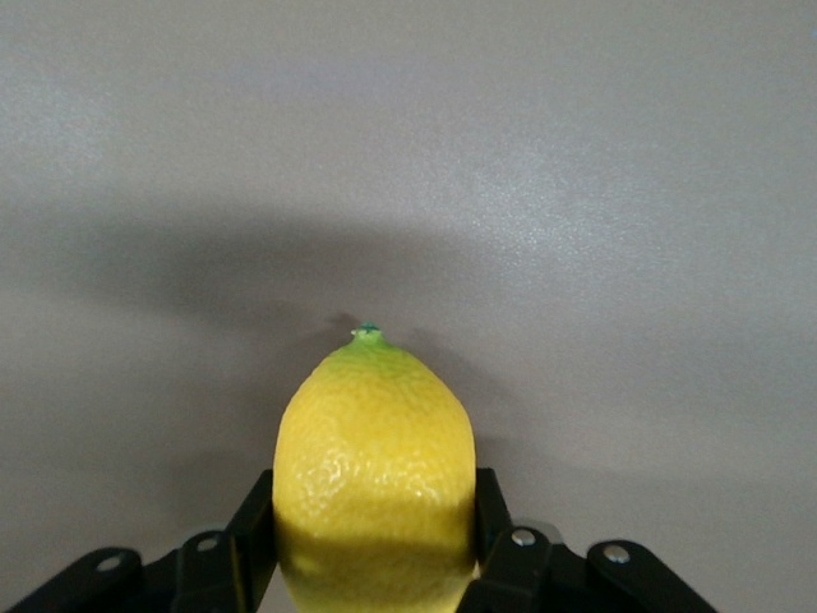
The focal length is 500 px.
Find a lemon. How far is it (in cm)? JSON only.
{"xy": [375, 462], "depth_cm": 11.9}
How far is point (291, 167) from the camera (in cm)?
15.5
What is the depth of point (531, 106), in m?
0.153
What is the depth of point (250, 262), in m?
0.159
